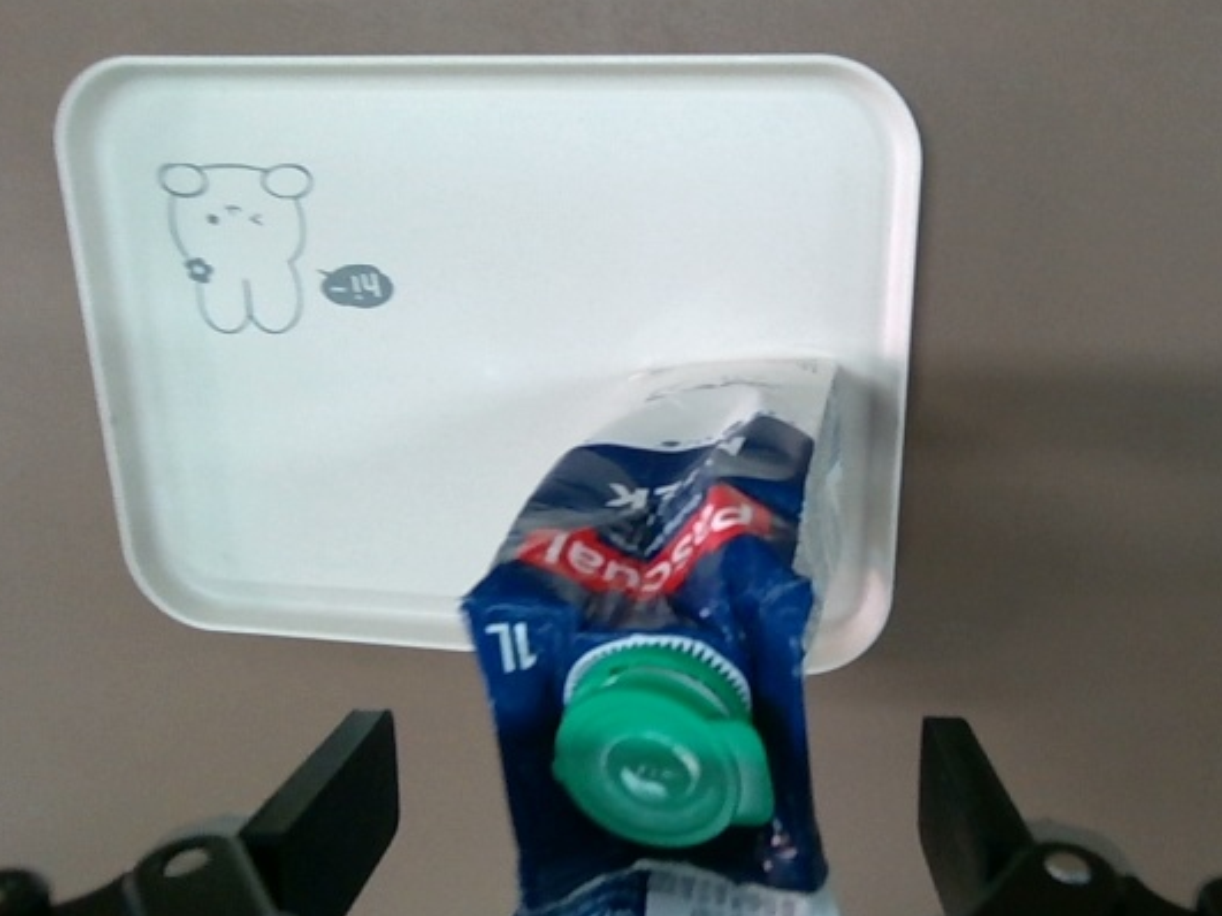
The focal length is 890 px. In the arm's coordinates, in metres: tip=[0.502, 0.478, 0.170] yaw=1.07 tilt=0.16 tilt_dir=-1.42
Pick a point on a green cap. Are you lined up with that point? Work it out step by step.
Green cap: at (661, 756)
Going straight down, the gripper lands at: (668, 739)
Gap right in the image ≈ 0.003 m
Gap up in the image ≈ 0.011 m
Image right, in the arm's axes = (cos(yaw), sin(yaw)) = (cos(1.07), sin(1.07)) = (0.480, 0.877)
Image up, in the arm's axes = (-sin(yaw), cos(yaw)) = (-0.877, 0.480)
Move = gap right × image right + gap up × image up = 0.003 × (0.480, 0.877) + 0.011 × (-0.877, 0.480) = (-0.008, 0.008) m
Goal = tip + move = (0.502, 0.478) + (-0.008, 0.008) = (0.494, 0.486) m
Length of the move = √((-0.008)² + 0.008²) = 0.011 m
Lined up (within 0.02 m)? 0.011 < 0.02, so yes
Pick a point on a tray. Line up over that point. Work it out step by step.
Tray: at (344, 378)
Going straight down, the gripper lands at: (668, 739)
Gap right in the image ≈ -0.158 m
Gap up in the image ≈ 0.037 m
Image right, in the arm's axes = (cos(yaw), sin(yaw)) = (cos(1.07), sin(1.07)) = (0.480, 0.877)
Image up, in the arm's axes = (-sin(yaw), cos(yaw)) = (-0.877, 0.480)
Move = gap right × image right + gap up × image up = -0.158 × (0.480, 0.877) + 0.037 × (-0.877, 0.480) = (-0.108, -0.121) m
Goal = tip + move = (0.502, 0.478) + (-0.108, -0.121) = (0.394, 0.357) m
Length of the move = √((-0.108)² + (-0.121)²) = 0.162 m
Lined up already (within 0.02 m)? 0.162 ≥ 0.02, so no
